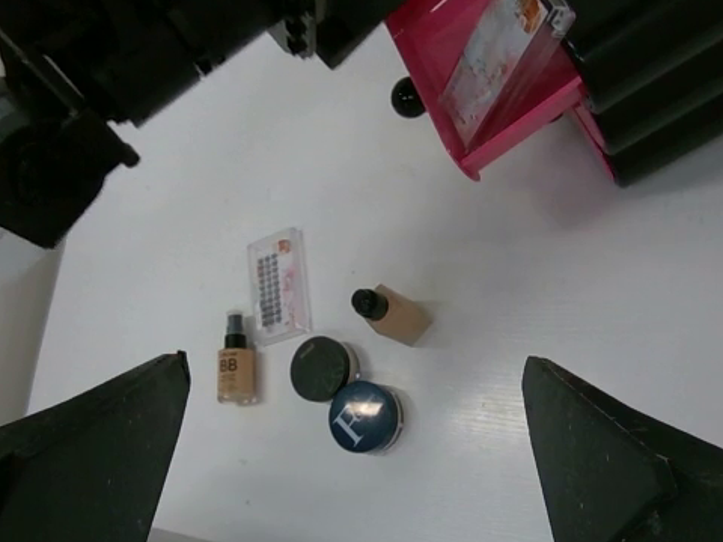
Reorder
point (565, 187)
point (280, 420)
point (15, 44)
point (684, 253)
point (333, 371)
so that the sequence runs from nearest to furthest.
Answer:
point (15, 44), point (684, 253), point (565, 187), point (333, 371), point (280, 420)

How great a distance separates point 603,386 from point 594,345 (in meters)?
0.032

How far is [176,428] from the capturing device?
0.145 metres

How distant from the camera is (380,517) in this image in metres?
0.506

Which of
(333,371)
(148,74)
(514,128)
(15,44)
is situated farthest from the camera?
(333,371)

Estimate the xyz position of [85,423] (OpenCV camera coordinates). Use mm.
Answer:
(-47, 26, 100)

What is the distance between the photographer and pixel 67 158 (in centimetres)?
30.1

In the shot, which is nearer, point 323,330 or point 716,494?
point 716,494

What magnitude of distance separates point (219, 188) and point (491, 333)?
0.396m

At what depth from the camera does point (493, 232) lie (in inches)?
20.84

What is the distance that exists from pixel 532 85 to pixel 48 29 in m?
0.270

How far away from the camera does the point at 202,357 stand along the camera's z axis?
26.19 inches

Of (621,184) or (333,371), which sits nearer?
(621,184)

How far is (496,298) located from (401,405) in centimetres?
12.7

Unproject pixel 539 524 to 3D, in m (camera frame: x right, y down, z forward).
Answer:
(0.137, 0.194, 0.440)

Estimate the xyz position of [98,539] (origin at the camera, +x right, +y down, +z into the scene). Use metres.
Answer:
(-0.047, 0.048, 0.105)

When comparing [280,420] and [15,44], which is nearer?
[15,44]

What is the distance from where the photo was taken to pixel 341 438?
52.0cm

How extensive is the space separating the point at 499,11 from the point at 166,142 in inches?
22.15

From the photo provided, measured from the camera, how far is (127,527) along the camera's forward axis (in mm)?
116

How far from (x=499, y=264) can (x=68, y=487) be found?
45.8 cm

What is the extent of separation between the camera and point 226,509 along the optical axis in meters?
0.591

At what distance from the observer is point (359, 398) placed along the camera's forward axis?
520mm
